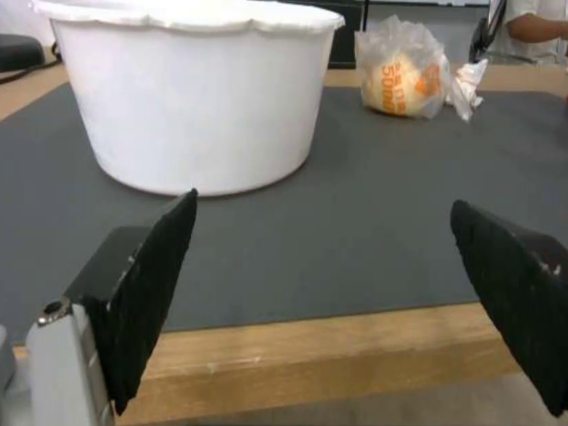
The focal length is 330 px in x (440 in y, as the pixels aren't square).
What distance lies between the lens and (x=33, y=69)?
19.57 inches

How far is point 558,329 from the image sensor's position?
0.242ft

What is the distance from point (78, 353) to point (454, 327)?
155mm

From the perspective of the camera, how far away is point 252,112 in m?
0.207

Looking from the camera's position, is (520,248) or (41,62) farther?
(41,62)

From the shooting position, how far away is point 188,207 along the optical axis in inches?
4.79

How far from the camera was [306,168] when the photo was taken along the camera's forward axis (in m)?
0.278

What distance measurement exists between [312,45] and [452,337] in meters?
0.153

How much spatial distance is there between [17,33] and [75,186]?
61.5 cm

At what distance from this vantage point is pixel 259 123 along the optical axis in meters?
0.212

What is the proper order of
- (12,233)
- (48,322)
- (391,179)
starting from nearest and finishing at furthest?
(48,322)
(12,233)
(391,179)

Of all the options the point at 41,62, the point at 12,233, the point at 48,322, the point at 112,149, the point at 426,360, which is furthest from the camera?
the point at 41,62

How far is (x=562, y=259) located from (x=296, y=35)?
0.161 meters

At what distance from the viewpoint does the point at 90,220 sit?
207 mm

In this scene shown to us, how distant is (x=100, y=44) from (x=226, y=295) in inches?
4.85

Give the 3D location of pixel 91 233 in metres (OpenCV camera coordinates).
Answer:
(-0.112, 0.009, 0.198)

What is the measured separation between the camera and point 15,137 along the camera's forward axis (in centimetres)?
29.8

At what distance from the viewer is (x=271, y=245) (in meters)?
0.200

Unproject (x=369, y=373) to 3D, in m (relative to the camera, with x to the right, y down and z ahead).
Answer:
(0.040, 0.056, 0.154)

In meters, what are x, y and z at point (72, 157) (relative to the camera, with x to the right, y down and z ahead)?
(-0.170, -0.034, 0.272)

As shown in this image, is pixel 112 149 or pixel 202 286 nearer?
pixel 202 286

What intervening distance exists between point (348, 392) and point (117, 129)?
17.7 cm

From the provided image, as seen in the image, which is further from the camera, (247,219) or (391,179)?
(391,179)
